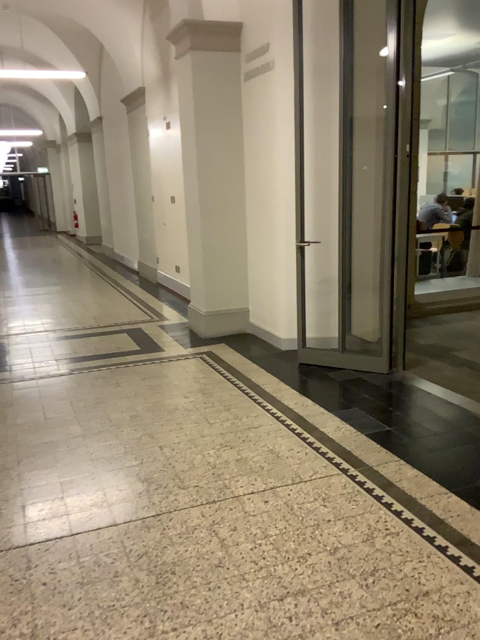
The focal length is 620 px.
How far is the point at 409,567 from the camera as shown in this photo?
97.7 inches

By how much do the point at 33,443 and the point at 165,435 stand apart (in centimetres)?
81

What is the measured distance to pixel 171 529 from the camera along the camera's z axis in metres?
2.84

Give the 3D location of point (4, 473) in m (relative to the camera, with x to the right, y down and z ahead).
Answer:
(-1.32, 0.86, 3.47)

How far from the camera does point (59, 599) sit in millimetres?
2376

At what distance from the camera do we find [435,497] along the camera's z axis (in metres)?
3.02

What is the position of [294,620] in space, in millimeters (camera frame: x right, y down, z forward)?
(198, 1083, 2211)

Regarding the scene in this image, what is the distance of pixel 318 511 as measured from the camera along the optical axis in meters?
2.95

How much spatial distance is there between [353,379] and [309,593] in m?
2.68

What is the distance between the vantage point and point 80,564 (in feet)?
8.51

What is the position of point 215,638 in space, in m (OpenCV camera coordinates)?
(-0.08, 1.11, 2.14)

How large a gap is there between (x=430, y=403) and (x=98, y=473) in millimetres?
2298

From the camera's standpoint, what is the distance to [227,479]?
333 cm

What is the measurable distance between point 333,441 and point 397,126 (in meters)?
2.44

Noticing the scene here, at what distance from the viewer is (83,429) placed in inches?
160

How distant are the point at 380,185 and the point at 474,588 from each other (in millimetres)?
3280

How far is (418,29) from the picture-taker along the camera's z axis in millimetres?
4561
